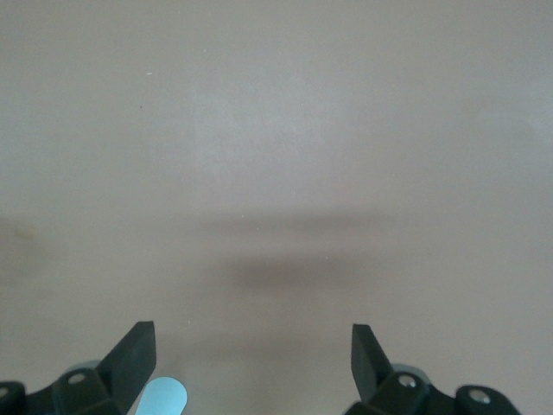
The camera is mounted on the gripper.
In camera coordinates, the surface at (34, 319) has a depth of 559 mm.
In camera coordinates, the blue cup located at (163, 398) has a depth of 540 mm.
In camera coordinates, the surface at (111, 114) has a depth of 518 mm.
In camera coordinates, the surface at (81, 53) has a depth of 505 mm.
